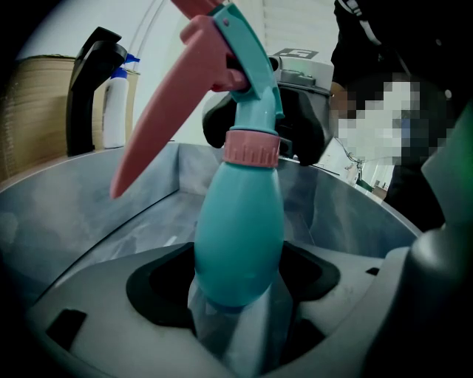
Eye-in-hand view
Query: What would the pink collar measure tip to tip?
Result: About 3.0 centimetres
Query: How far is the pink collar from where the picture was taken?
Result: About 5.5 centimetres
